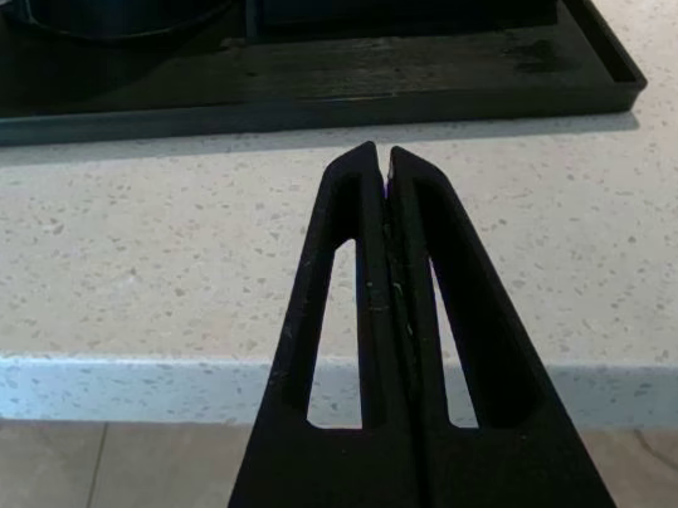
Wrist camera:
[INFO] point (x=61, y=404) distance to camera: 305 mm.
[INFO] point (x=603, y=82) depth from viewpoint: 376 mm.
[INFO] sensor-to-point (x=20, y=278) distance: 318 mm.
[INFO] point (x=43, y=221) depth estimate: 339 mm.
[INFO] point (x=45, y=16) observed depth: 416 mm.
